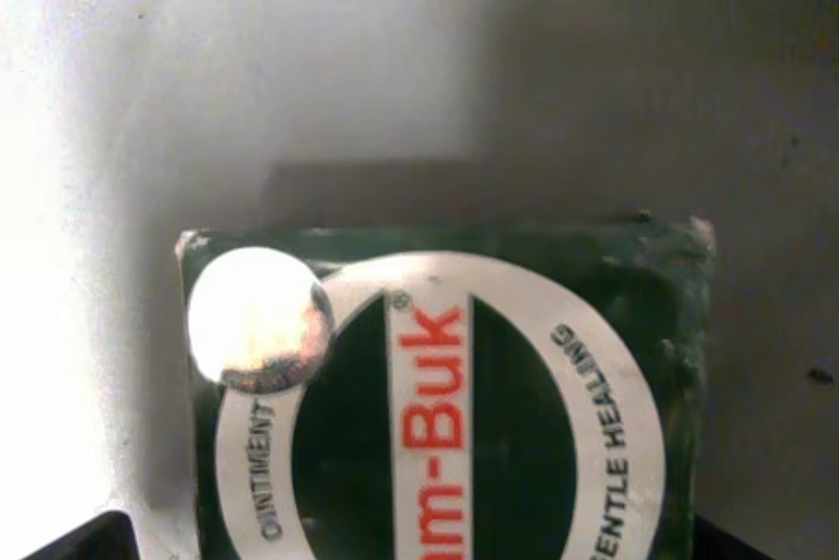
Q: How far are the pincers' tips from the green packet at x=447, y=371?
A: 0.037 m.
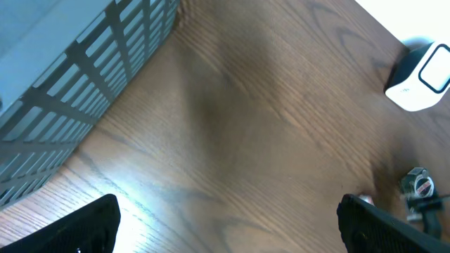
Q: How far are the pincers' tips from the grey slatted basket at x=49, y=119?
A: 0.175 m.
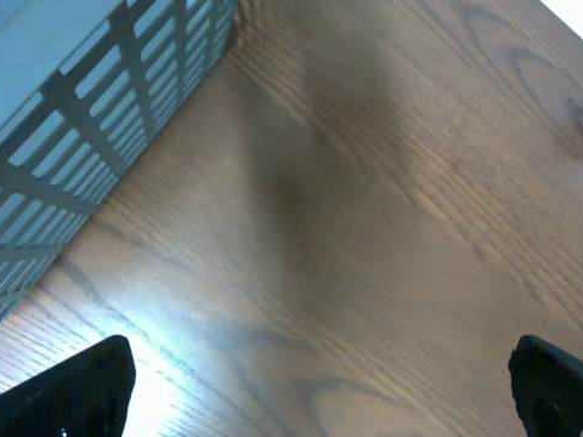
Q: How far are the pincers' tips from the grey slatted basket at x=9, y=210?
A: 0.174 m.
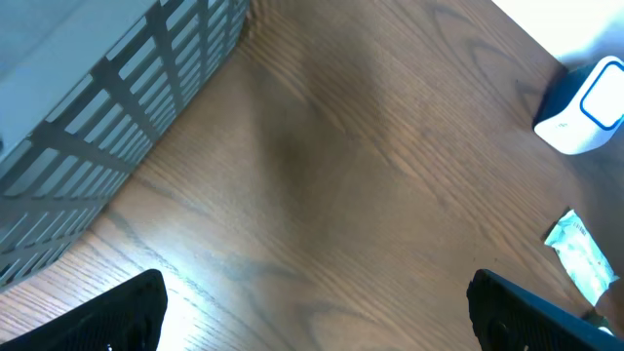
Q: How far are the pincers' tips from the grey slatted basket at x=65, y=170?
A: 0.172 m.
